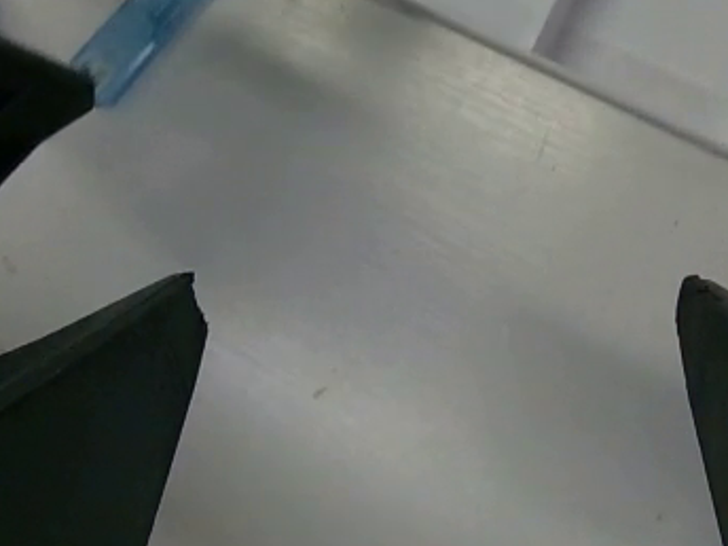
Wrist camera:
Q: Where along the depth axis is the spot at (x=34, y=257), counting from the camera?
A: 406 millimetres
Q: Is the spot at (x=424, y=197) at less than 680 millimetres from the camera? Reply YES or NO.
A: YES
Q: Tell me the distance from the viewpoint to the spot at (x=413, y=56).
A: 333 millimetres
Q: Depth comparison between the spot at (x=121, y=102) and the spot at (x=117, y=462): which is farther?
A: the spot at (x=121, y=102)
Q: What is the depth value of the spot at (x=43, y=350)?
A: 114 millimetres
